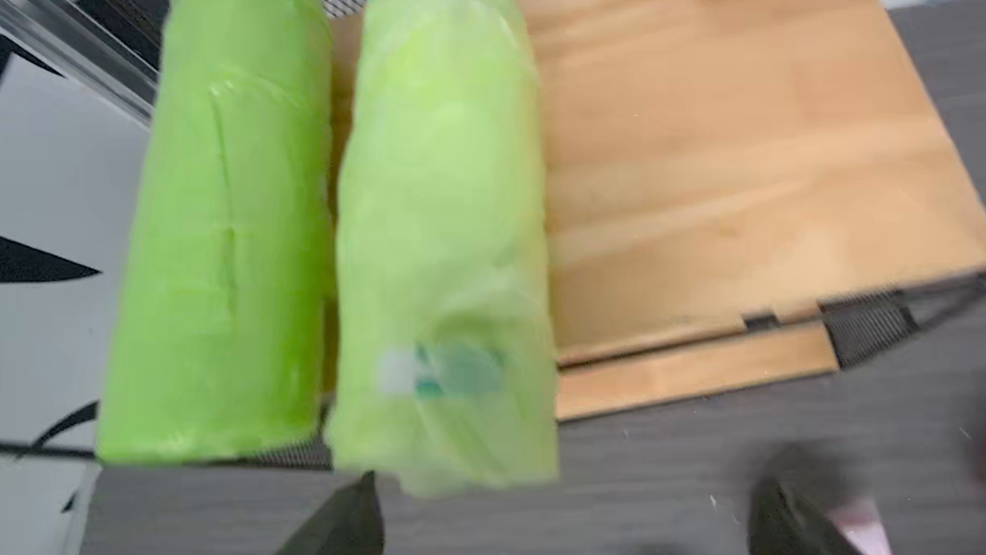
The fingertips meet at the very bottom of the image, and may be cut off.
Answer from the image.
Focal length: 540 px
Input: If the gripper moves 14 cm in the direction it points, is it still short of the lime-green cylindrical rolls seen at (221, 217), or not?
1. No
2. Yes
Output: 1
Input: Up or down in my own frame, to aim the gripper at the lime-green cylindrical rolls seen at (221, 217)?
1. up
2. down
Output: 1
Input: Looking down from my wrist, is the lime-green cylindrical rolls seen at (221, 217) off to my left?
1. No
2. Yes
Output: 2
